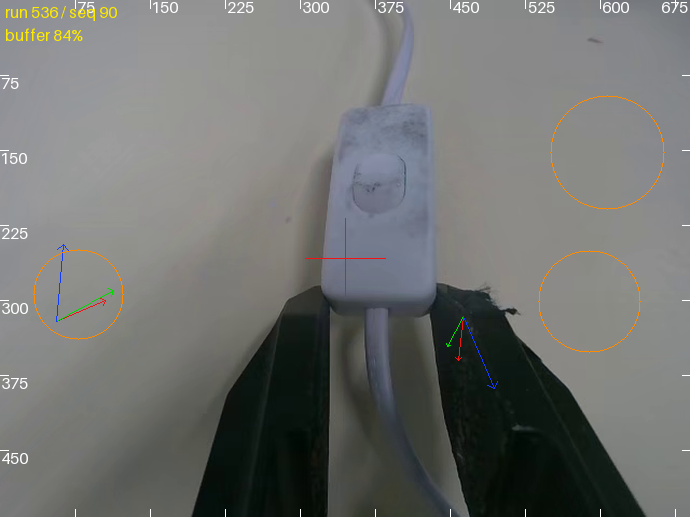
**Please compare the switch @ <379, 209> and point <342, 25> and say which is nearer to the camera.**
the switch @ <379, 209>

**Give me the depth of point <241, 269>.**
116 millimetres

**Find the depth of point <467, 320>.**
74 millimetres

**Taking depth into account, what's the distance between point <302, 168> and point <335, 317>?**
50 millimetres

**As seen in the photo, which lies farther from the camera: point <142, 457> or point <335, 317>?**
point <335, 317>

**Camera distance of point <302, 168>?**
134 millimetres

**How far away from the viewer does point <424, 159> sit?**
97 millimetres

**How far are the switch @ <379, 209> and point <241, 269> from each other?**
45 millimetres

